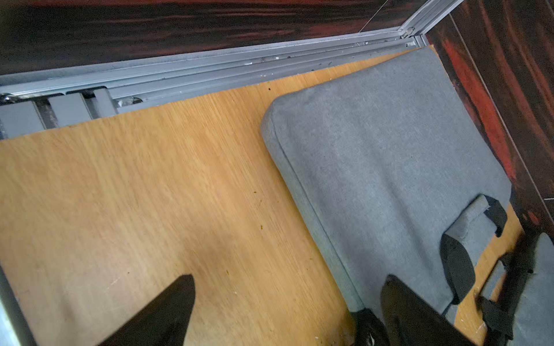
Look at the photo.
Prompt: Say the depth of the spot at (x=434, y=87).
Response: 0.306 metres

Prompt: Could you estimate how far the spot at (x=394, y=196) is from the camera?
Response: 0.206 metres

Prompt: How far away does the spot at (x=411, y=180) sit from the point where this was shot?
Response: 0.221 metres

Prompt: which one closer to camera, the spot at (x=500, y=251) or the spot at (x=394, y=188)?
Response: the spot at (x=394, y=188)

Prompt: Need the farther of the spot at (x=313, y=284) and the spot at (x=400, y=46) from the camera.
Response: the spot at (x=400, y=46)

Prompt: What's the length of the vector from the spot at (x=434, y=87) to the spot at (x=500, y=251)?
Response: 0.325 metres

